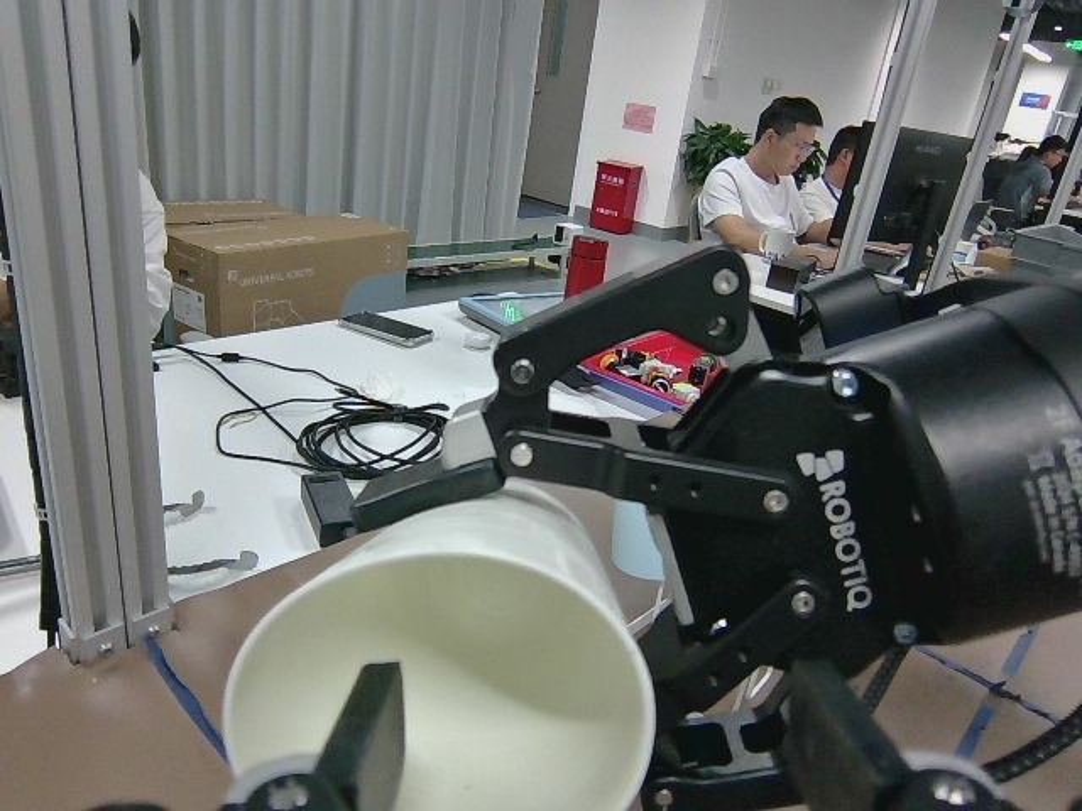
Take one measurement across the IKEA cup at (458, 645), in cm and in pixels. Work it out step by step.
Physical size ≈ 7.6 cm
Edges: (242, 645), (636, 645)
Size in the image = 636 - 242 = 394 px
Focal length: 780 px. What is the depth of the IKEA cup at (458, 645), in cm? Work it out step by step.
Depth = focal length * physical size / size in the image = 780 * 7.6 / 394 = 15.0 cm
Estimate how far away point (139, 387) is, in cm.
47.5
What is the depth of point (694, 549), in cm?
18.3
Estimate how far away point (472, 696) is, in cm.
16.9
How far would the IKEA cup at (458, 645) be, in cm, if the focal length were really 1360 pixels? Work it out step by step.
Depth = focal length * physical size / size in the image = 1360 * 7.6 / 394 = 26.2 cm
